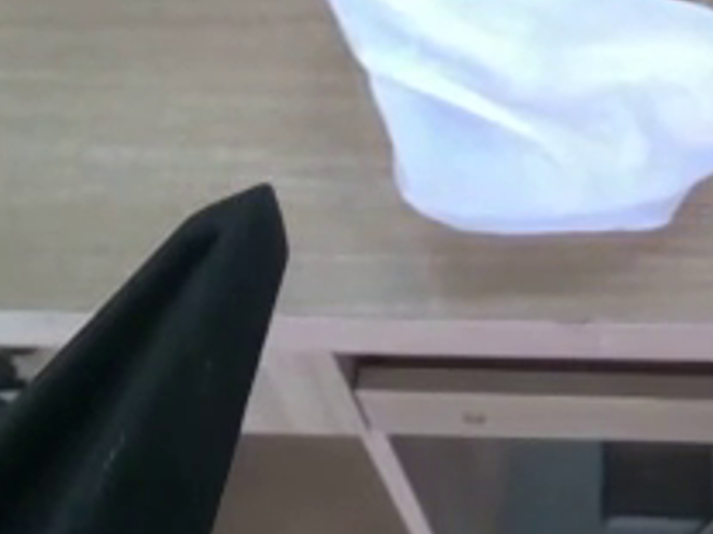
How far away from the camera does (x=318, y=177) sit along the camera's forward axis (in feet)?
1.711

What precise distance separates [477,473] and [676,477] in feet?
0.902

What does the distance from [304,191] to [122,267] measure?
0.265ft

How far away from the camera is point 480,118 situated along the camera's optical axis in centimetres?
43.3

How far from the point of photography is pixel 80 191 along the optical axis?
540 millimetres

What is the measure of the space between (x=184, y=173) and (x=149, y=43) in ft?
0.283

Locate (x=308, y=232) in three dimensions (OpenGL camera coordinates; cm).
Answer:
(-1.8, 1.4, -50.6)

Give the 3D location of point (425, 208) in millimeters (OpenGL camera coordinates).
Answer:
(27, 21, -444)

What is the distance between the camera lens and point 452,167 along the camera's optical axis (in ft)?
1.435

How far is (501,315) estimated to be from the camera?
466 mm

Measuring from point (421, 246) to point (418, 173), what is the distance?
57 millimetres

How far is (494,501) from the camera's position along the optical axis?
1.104m

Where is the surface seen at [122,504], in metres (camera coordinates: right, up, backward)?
(-0.018, -0.019, -0.098)

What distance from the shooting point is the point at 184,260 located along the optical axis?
0.121m

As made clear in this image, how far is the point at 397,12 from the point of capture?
1.430 ft

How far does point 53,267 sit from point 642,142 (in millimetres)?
252

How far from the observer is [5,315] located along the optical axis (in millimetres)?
513
